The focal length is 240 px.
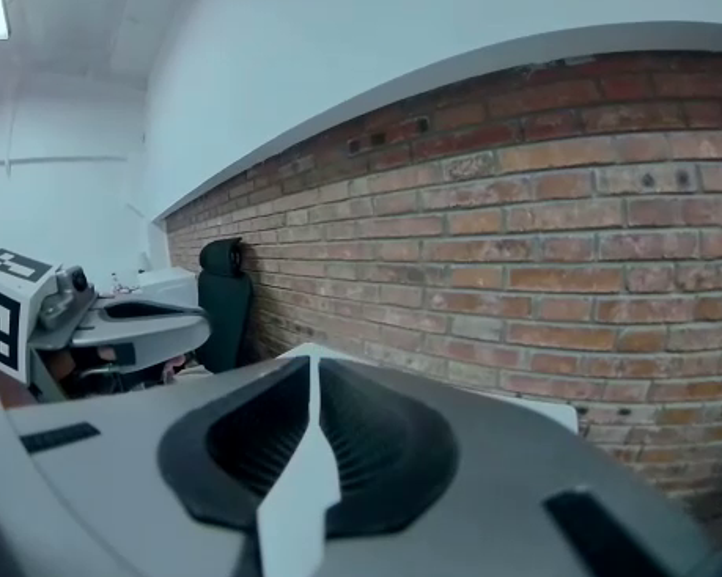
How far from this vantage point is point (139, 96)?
1254 mm

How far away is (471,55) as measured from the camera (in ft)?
0.905

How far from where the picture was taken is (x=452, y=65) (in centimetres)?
30.4

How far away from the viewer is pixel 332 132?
23.34 inches

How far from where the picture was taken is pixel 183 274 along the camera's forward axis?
1083 millimetres

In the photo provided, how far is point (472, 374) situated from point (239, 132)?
0.982 meters

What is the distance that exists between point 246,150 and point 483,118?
668 mm

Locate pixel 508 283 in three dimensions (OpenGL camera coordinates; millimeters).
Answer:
(310, 2, -476)

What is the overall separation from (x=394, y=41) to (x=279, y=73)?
1.150 feet

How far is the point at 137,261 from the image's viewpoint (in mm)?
1631

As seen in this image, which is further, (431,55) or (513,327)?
(513,327)

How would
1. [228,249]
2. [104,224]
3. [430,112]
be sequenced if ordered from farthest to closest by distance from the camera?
[104,224], [228,249], [430,112]

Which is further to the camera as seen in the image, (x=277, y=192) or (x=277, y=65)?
(x=277, y=192)

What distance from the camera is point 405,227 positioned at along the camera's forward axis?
56.9cm

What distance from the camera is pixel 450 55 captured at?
0.280 m

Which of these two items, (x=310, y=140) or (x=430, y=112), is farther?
(x=310, y=140)

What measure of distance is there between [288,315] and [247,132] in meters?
0.683

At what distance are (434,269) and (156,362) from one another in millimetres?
540

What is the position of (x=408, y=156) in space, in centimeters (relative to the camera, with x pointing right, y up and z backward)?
(12.2, 30.8, -51.1)

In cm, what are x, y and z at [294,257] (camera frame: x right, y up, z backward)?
(-23.4, 10.9, -81.4)

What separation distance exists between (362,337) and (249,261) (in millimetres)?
630

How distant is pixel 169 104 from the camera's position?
946 millimetres

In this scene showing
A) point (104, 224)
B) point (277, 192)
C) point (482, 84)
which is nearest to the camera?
point (482, 84)
